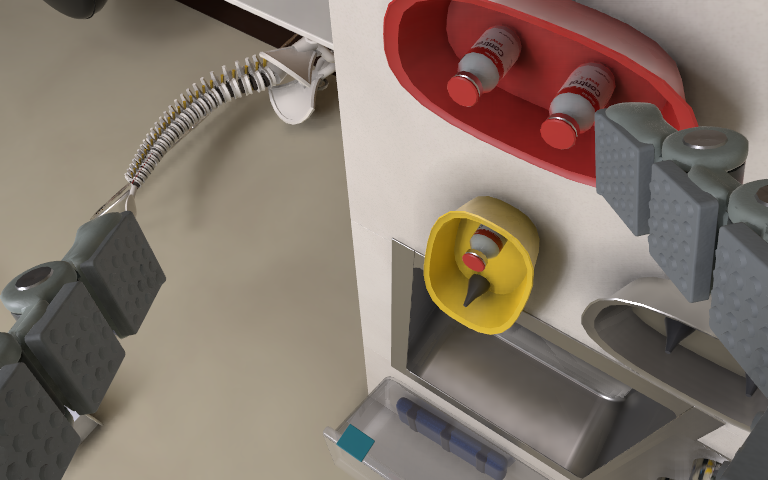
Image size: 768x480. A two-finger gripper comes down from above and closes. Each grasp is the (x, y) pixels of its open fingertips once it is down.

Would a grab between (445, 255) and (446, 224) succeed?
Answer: No

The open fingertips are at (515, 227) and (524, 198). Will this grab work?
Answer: Yes

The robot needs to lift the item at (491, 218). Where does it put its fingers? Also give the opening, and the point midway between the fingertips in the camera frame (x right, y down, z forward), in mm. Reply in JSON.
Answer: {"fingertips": [[423, 228], [469, 252]], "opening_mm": 52, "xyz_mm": [60, 0, 563]}

